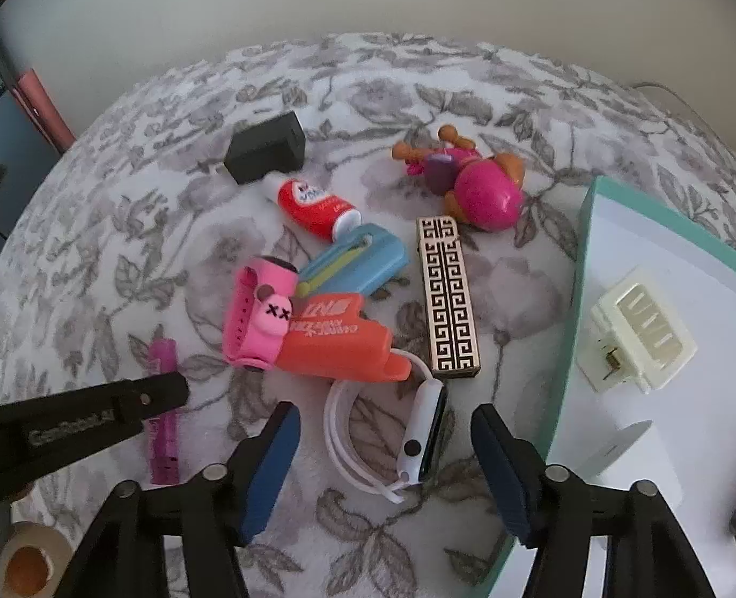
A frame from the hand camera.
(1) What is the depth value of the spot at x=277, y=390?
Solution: 150 mm
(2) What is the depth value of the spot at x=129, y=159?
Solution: 302 mm
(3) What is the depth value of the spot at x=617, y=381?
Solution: 108 mm
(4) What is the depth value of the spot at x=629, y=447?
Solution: 86 mm
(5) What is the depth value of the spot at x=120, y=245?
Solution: 222 mm
